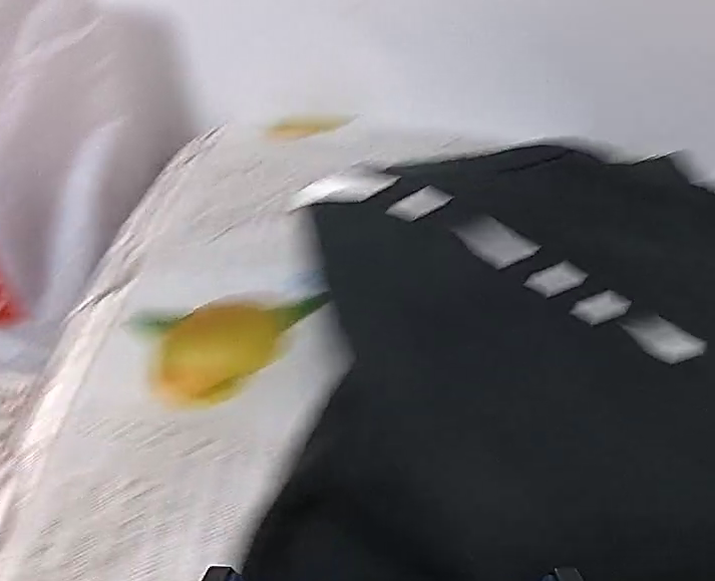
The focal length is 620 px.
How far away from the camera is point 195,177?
1.285ft

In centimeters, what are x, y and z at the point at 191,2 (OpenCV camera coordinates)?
(-12.9, -22.9, 43.2)

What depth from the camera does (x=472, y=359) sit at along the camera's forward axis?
0.23m

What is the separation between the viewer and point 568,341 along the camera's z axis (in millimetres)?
244

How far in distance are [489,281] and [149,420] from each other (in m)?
0.16

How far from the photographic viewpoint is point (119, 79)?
41.8cm

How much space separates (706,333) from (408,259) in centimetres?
14.9

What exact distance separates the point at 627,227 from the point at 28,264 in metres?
0.40

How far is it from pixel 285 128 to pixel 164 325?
23.2 cm

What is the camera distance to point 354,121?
476 mm

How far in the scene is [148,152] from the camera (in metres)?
0.47

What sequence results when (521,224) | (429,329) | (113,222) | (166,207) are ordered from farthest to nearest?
(113,222), (166,207), (521,224), (429,329)

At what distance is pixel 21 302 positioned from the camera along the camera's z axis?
16.15 inches

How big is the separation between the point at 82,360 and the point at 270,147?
0.23m

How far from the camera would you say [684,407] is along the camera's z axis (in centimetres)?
22.3

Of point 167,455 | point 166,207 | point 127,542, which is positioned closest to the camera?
point 127,542

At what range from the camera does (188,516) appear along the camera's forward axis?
19.5 cm

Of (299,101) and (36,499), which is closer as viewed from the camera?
(36,499)

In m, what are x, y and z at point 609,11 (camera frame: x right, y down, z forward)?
(0.182, -0.221, 0.407)

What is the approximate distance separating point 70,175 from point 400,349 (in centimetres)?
30.7

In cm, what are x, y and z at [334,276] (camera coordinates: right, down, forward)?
(-1.0, -0.6, 27.8)

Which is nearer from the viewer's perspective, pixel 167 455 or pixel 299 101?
pixel 167 455
